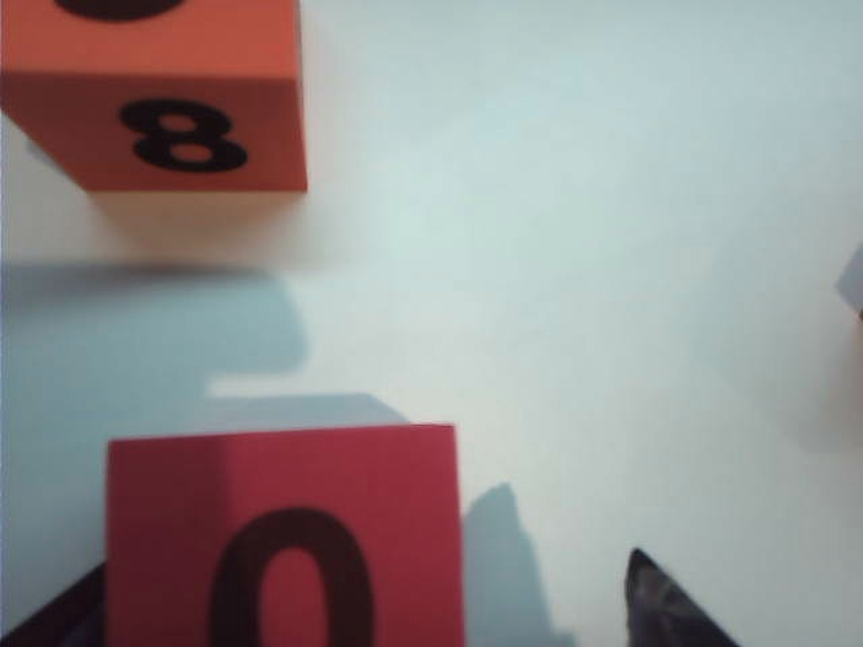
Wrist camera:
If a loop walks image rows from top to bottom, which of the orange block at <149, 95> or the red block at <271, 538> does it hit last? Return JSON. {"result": "the red block"}
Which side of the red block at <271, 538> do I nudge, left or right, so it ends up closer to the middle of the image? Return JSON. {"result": "left"}
